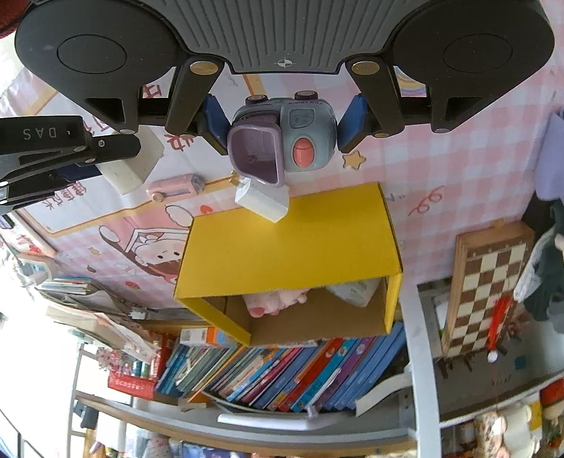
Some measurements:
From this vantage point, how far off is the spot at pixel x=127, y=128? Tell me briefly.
It's roughly 3.3 in from the lens.
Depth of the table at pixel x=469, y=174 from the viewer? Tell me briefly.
Its depth is about 11.0 in.
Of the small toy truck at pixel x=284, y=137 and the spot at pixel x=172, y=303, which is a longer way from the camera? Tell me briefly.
The spot at pixel x=172, y=303.
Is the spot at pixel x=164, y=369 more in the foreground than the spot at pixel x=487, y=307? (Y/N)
N
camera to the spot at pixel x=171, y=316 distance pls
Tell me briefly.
Depth: 26.6 in.
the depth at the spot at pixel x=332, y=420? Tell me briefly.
17.1 in from the camera.
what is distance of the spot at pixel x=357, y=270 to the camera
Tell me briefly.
Approximately 9.4 in.
